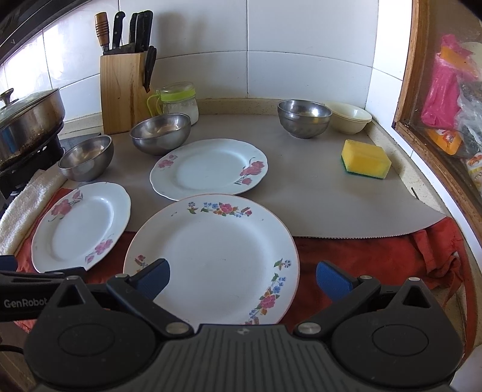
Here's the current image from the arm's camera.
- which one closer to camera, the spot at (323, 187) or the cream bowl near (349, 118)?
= spot at (323, 187)
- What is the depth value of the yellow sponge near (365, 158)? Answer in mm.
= 315
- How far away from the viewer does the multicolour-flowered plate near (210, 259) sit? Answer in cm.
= 21.5
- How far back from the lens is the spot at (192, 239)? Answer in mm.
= 230
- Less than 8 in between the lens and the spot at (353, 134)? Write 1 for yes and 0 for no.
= 0
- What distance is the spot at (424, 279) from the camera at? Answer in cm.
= 18.7
